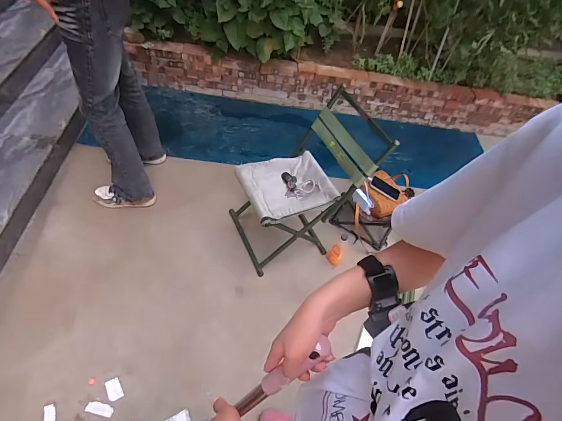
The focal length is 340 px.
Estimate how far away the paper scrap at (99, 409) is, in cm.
110.1
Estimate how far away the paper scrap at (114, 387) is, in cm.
113.9
